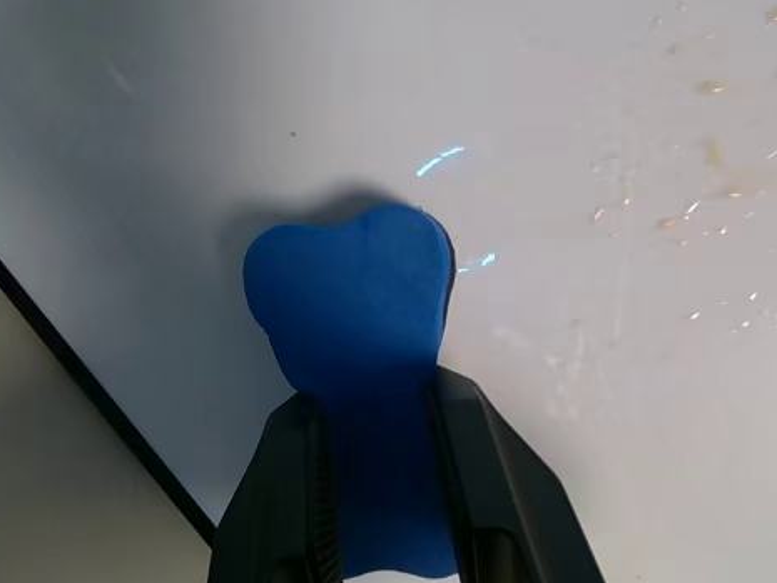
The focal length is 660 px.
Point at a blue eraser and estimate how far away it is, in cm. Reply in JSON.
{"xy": [355, 304], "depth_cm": 12.6}
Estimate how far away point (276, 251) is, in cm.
12.9
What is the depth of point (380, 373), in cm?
12.8
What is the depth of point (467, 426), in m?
0.108
